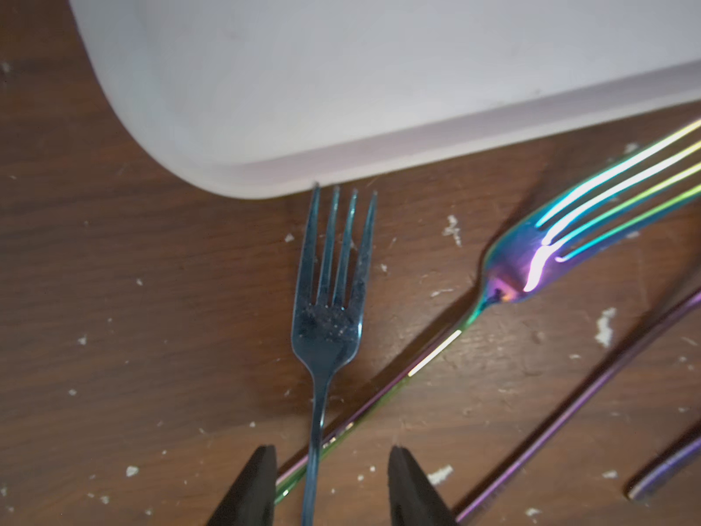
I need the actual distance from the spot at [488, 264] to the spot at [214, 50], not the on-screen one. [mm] 107
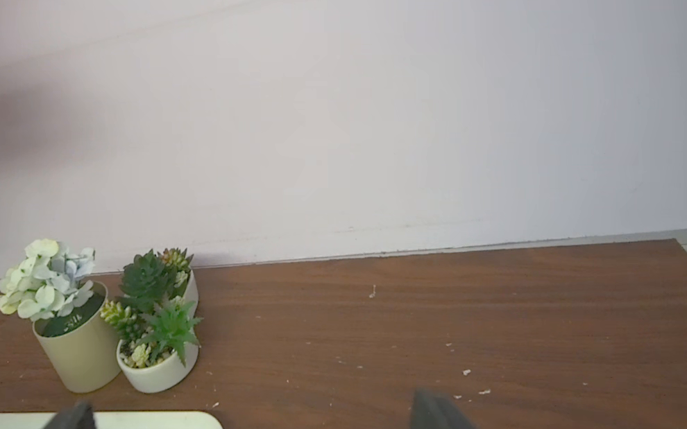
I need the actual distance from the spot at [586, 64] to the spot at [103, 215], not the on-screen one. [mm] 584
